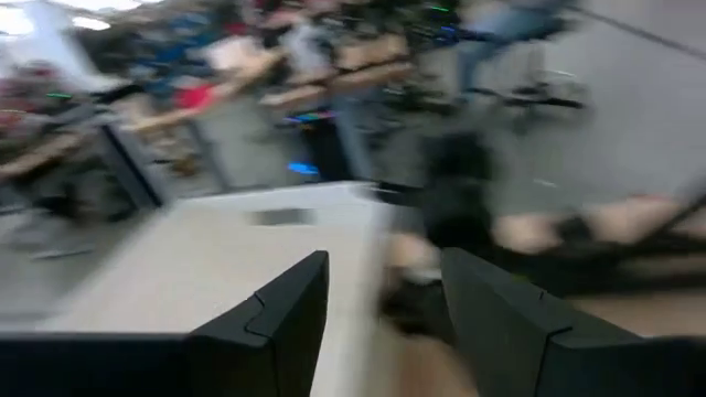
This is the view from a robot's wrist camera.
**What's the depth to pixel (49,196)?
a) 84.3 inches
b) 122.0 inches
c) 58.2 inches**
b) 122.0 inches

**Is pixel (55,147) less than 300 inches away from where the picture was taken?
a) No
b) Yes**
b) Yes

**Please tell me the depth of pixel (359,322) as seen from the camera.
a) 10.3 inches
b) 6.6 inches**
a) 10.3 inches

**Range to pixel (677,247)?
a) 11.2 inches
b) 7.1 inches
c) 17.8 inches**
c) 17.8 inches

**Which of pixel (489,116) and pixel (117,324) is the camera farther from?
a) pixel (489,116)
b) pixel (117,324)**
a) pixel (489,116)

**Estimate the camera's range to pixel (676,285).
a) 9.5 inches
b) 16.9 inches
c) 5.3 inches**
b) 16.9 inches

**How far is it from pixel (117,324) over to pixel (677,247)?
a) 26.7 inches
b) 14.3 inches**
a) 26.7 inches

